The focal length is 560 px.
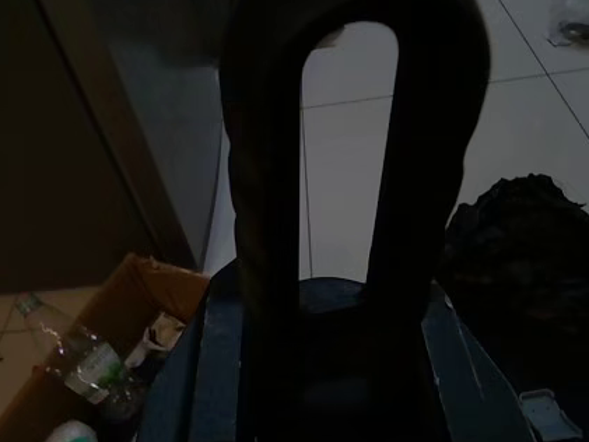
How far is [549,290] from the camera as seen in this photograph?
2.202ft

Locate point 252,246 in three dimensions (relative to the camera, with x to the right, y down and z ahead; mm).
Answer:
(-5, 3, 65)

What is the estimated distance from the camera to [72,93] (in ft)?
2.045

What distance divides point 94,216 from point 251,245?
0.745 meters

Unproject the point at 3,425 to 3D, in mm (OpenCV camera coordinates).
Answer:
(-288, 202, 544)

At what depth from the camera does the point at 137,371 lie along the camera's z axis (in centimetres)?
66.9

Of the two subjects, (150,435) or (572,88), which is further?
(572,88)

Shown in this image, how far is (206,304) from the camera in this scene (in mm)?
76

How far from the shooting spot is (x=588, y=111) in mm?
1000

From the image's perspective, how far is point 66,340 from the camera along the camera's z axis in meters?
0.586

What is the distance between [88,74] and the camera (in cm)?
60.9

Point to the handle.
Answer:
[354, 132]

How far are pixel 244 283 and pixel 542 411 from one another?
66.1cm

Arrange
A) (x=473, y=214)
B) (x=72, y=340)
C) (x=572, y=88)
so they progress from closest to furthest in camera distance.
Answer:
(x=72, y=340), (x=473, y=214), (x=572, y=88)

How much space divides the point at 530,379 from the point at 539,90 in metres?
0.617

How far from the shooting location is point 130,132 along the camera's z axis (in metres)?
0.666

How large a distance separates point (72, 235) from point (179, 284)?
0.680 ft
